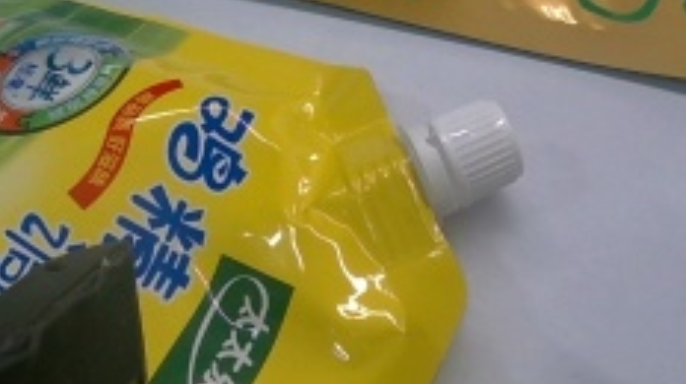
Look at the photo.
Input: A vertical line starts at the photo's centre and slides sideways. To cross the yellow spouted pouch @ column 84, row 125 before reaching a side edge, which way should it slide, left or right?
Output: left
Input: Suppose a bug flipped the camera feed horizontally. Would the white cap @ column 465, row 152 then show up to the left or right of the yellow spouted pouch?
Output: left
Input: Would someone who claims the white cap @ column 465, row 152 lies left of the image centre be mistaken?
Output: yes
